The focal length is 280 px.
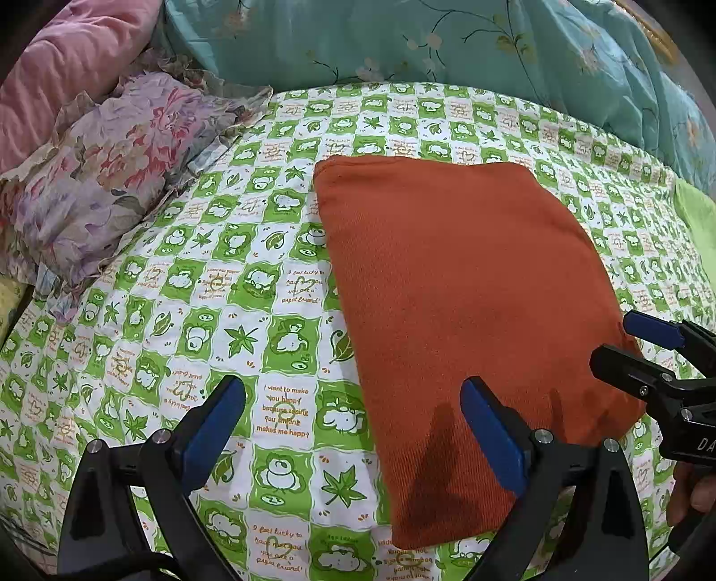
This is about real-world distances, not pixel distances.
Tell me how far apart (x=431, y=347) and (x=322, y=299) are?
94 millimetres

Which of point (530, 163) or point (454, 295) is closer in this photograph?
point (454, 295)

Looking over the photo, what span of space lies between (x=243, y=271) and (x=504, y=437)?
8.59 inches

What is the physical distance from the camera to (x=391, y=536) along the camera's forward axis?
11.1 cm

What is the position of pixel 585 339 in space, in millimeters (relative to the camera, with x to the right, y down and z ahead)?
(163, 27, 140)

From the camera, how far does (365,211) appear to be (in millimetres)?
200

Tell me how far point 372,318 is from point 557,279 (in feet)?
0.47

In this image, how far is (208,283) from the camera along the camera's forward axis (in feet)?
0.71

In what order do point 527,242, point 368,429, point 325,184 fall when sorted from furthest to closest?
point 325,184, point 527,242, point 368,429

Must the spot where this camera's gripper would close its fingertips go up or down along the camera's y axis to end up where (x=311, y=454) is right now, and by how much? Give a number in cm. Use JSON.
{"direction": "down", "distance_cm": 5.9}

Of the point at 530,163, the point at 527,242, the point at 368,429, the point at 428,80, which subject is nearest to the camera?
the point at 368,429

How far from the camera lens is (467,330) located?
0.488ft

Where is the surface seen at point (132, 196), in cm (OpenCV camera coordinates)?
(-26.7, -12.7, 23.9)

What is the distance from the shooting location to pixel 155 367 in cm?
17.6

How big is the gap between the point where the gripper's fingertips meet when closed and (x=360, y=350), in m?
0.03

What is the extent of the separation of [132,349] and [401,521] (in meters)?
0.24

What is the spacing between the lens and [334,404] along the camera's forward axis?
16.6cm

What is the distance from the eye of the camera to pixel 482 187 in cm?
21.8

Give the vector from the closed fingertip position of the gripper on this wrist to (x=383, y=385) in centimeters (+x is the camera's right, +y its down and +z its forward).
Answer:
(1.7, 1.0, 1.2)

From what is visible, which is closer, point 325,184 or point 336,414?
point 336,414

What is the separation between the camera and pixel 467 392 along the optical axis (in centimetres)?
10.4

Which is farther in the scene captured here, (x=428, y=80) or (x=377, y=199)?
(x=428, y=80)

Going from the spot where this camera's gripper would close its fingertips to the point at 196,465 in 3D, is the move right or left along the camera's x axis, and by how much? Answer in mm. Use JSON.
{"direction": "left", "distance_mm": 46}

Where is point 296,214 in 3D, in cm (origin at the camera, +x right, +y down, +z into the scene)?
(-5.4, -8.4, 25.4)

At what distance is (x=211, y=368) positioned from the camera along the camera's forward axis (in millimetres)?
178

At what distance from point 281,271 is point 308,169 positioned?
0.14 metres

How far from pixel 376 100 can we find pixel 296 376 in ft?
1.18
